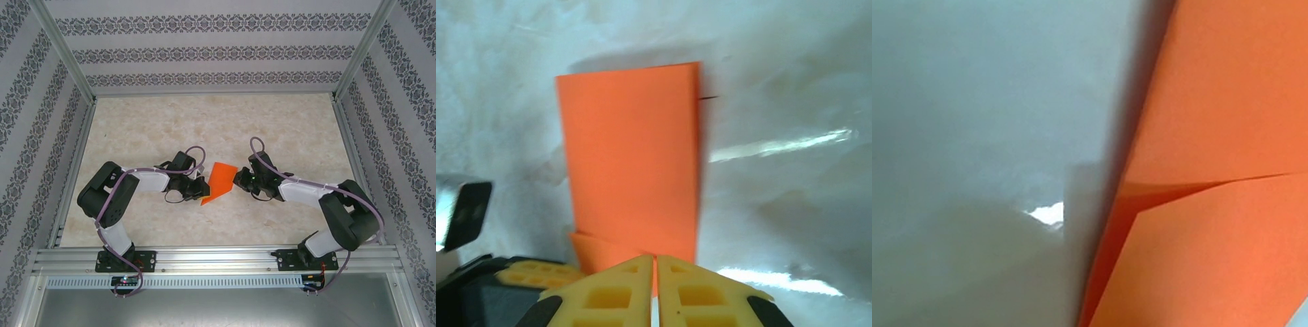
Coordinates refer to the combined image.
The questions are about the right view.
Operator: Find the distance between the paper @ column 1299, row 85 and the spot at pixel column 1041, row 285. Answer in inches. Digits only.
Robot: 2
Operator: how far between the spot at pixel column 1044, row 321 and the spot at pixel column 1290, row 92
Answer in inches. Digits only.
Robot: 2
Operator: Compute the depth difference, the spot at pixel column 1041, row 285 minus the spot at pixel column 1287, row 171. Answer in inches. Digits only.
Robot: -1
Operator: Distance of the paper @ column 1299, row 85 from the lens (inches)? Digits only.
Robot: 3
